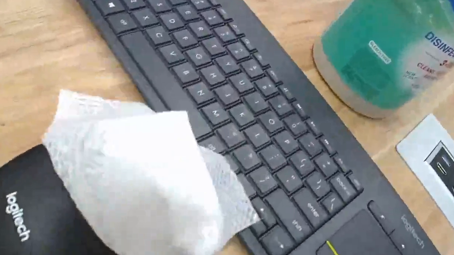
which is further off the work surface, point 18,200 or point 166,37 Point 18,200
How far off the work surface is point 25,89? 0 cm
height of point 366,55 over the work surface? 5 cm
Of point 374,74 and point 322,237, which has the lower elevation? Point 322,237
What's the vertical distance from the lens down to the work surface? 18 cm
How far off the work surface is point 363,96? 2 cm
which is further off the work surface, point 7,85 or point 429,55 Point 429,55
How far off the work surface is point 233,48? 2 cm
